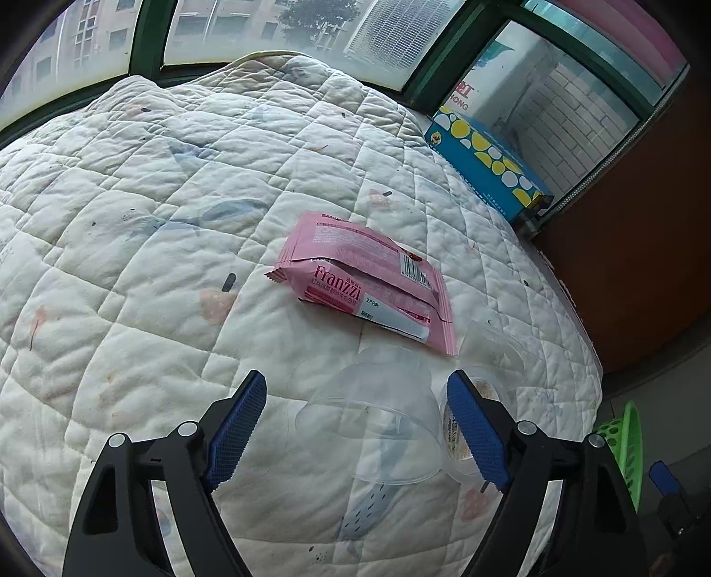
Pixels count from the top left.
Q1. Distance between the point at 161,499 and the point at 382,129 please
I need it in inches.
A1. 18.5 inches.

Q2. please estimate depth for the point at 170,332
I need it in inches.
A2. 4.7 inches.

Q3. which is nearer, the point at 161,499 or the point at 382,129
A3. The point at 161,499.

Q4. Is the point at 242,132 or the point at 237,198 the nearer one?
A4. The point at 237,198.

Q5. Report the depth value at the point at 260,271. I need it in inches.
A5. 6.3 inches.

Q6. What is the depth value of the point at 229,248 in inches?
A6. 6.2 inches.

